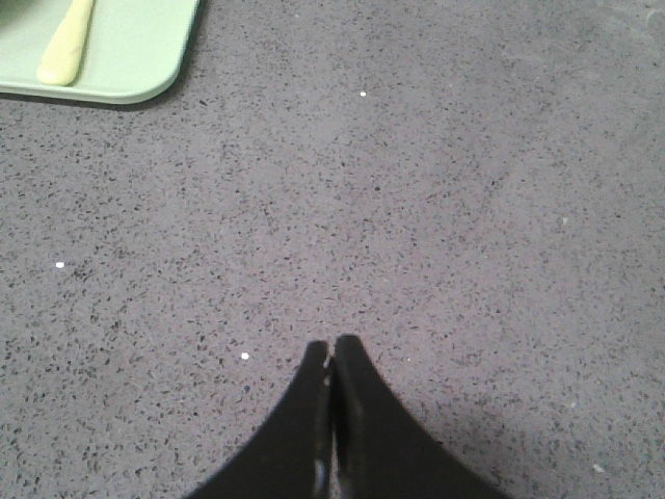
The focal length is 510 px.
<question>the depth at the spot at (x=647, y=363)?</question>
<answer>From the lens, the spot at (x=647, y=363) is about 26.1 centimeters away.</answer>
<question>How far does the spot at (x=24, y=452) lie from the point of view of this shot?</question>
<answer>Judging by eye, the spot at (x=24, y=452) is 21.4 centimeters from the camera.</answer>
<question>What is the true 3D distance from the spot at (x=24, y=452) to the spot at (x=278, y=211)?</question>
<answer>The real-world distance between the spot at (x=24, y=452) and the spot at (x=278, y=211) is approximately 16.1 centimeters.</answer>
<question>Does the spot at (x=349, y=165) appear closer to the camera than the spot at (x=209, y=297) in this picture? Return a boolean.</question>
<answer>False</answer>
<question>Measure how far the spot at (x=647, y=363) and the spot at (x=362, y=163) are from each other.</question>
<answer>Taking depth into account, the spot at (x=647, y=363) and the spot at (x=362, y=163) are 18.6 centimeters apart.</answer>
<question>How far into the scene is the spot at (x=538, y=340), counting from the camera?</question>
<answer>In this image, the depth of the spot at (x=538, y=340) is roughly 26.2 centimeters.</answer>
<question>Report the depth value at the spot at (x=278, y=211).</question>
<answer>The photo places the spot at (x=278, y=211) at a depth of 28.9 centimeters.</answer>
